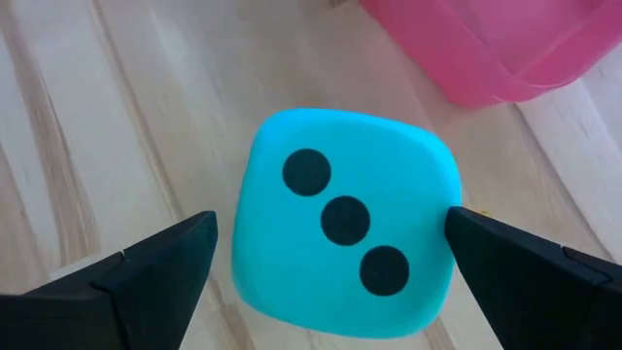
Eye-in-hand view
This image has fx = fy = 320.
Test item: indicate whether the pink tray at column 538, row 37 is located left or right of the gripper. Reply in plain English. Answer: Should be right.
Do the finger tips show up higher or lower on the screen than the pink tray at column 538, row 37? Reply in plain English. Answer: In the 2D image, the finger tips appear lower than the pink tray at column 538, row 37.
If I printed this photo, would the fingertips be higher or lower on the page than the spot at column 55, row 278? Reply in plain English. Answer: The fingertips are higher in the photo.
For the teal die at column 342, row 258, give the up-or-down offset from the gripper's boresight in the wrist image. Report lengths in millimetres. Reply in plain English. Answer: Should be 10mm down.
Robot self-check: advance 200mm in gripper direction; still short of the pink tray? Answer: no
